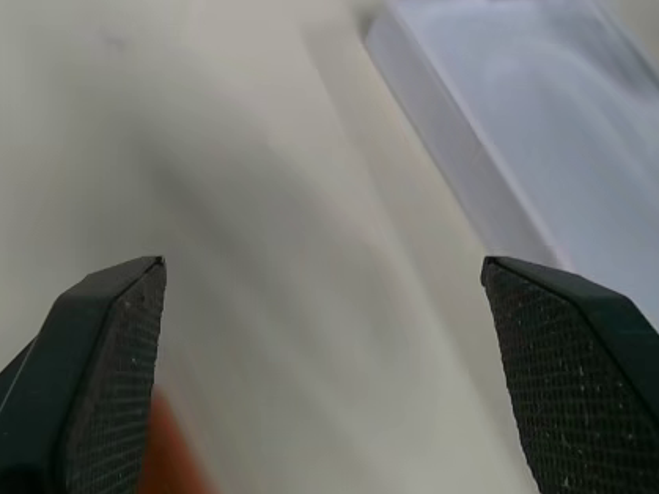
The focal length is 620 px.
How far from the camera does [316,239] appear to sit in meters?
0.177

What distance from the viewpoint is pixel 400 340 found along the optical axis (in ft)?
0.563

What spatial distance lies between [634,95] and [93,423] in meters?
0.251

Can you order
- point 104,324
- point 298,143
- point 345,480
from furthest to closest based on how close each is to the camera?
point 298,143
point 345,480
point 104,324

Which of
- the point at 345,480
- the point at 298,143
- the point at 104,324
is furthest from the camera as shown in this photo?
the point at 298,143

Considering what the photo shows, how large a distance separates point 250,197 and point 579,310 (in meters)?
0.113

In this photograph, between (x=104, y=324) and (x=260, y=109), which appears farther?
(x=260, y=109)

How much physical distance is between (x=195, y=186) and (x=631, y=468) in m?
0.130

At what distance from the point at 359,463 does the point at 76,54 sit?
140 millimetres

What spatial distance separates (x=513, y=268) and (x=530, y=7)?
196 mm

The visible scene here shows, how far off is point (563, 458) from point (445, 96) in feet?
0.494

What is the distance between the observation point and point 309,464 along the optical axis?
14.7 cm

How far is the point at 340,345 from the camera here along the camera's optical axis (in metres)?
0.165

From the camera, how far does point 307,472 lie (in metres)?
0.145

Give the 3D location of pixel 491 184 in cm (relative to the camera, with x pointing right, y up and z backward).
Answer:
(5.2, 2.0, -20.6)

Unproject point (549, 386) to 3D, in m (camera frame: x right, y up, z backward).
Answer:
(0.028, -0.018, -0.084)

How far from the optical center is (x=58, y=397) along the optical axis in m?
0.061

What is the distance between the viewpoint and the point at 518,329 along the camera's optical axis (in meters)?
0.094

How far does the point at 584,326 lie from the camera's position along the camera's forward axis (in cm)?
7.7

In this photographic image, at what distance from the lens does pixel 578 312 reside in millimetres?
78

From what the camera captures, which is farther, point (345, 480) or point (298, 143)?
point (298, 143)

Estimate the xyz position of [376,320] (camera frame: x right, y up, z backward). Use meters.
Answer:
(0.012, -0.020, -0.172)
